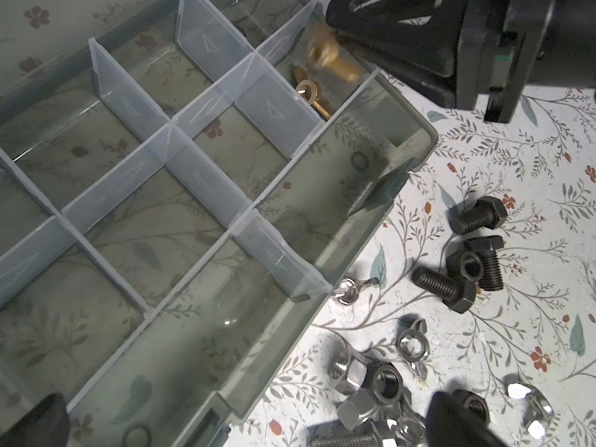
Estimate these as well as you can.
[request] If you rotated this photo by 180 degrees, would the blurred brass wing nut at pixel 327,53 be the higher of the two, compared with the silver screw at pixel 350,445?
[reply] no
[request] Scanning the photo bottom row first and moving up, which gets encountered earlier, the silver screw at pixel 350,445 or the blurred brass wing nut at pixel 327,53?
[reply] the silver screw
